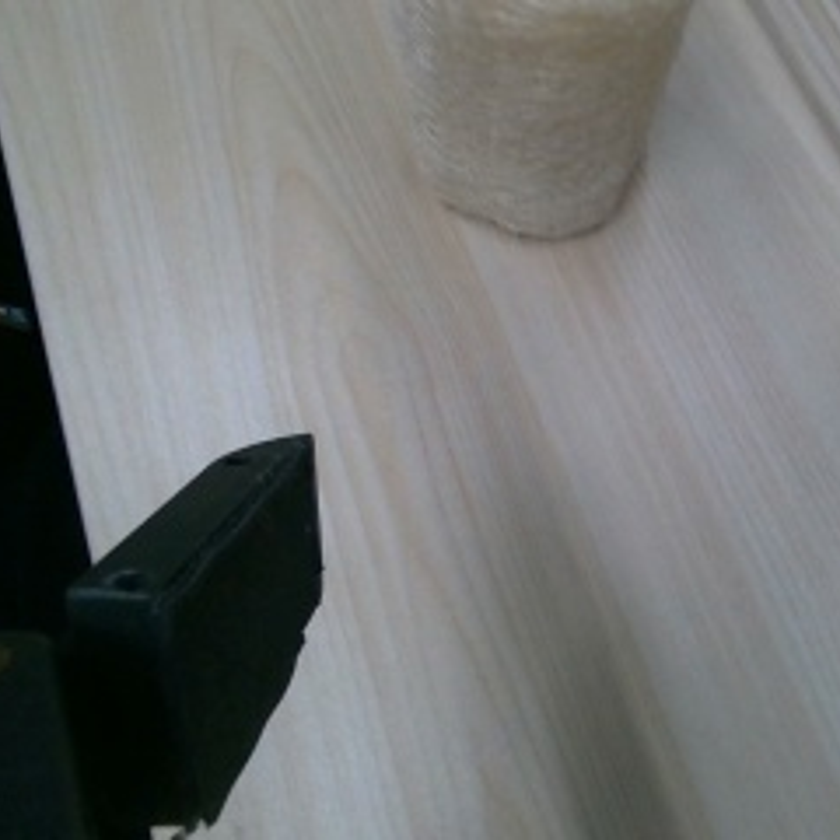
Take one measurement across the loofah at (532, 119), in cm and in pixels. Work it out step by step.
Physical size ~ 5.3 cm
Endpoints: (414, 119), (649, 119)
Apparent size = 649 - 414 = 235 px
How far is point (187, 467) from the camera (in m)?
0.178
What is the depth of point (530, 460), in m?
0.178
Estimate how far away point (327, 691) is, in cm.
16.4
